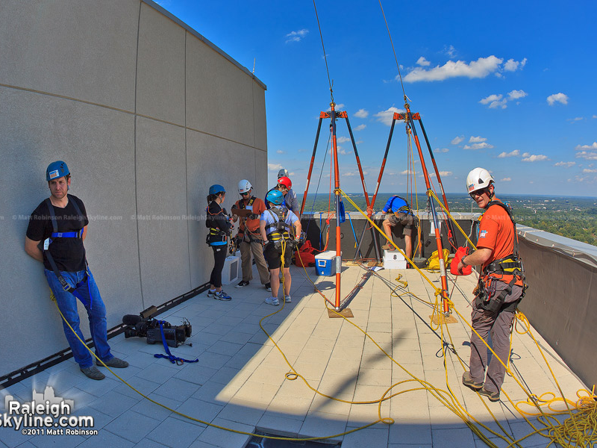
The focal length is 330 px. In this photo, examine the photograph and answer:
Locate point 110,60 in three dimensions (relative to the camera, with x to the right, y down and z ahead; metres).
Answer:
(-2.22, -1.93, 3.96)

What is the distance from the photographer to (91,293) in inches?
134

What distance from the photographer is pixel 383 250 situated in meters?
7.85

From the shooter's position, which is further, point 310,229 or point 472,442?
point 310,229

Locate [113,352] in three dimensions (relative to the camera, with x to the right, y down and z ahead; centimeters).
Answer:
(-209, 146, 380)

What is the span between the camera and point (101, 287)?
13.0 feet

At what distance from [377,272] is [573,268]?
412 centimetres

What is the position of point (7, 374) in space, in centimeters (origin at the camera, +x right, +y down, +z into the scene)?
(-268, 139, 312)

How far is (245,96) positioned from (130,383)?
6.19m

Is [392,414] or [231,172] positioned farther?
[231,172]

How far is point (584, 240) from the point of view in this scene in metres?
4.00

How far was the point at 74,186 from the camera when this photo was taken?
142 inches

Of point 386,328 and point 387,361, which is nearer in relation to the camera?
point 387,361

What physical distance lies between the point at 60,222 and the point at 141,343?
1.77 metres

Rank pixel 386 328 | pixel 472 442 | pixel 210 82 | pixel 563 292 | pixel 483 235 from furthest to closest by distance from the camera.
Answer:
pixel 210 82, pixel 386 328, pixel 563 292, pixel 483 235, pixel 472 442

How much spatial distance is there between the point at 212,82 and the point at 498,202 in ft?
17.3

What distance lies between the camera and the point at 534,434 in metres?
2.40

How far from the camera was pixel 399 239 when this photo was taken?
26.3 ft

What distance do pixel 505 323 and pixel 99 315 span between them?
389cm

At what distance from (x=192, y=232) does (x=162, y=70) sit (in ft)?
8.26

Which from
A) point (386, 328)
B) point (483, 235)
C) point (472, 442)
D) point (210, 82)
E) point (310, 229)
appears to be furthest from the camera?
point (310, 229)

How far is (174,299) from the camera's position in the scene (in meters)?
5.26

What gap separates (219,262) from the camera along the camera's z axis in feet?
18.0
